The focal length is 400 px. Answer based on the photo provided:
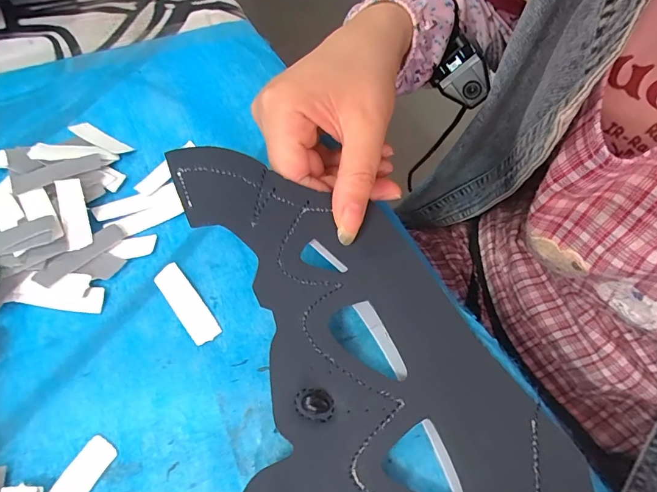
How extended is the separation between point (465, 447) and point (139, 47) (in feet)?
1.124

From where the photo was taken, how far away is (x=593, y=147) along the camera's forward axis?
17.6 centimetres

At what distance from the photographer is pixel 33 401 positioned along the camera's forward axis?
16.9 centimetres

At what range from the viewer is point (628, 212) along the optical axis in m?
0.201

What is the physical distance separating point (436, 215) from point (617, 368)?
192 millimetres

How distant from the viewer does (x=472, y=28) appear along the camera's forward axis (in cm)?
29.8

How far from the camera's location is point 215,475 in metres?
0.161

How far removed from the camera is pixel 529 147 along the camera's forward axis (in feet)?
0.771

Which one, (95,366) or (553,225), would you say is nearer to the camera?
(95,366)

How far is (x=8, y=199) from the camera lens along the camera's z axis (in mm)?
220

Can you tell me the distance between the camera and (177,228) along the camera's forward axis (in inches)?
8.82

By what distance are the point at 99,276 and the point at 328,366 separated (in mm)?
125

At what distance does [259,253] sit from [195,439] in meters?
0.081

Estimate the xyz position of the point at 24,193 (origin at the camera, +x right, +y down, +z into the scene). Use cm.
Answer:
(-16.8, -2.9, 21.7)

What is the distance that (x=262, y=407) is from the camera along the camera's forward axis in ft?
0.567

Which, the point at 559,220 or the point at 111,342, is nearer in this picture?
the point at 111,342

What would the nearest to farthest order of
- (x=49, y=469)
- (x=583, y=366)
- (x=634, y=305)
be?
(x=49, y=469)
(x=634, y=305)
(x=583, y=366)

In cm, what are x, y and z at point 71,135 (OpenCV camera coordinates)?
(-16.4, -7.1, 25.1)

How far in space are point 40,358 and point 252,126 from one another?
0.581 ft

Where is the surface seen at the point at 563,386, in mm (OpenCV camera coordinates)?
(175, 105, 310)

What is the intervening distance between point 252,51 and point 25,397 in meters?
0.266

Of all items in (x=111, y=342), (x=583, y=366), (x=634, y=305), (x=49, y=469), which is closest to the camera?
(x=49, y=469)

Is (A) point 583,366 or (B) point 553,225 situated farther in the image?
(A) point 583,366
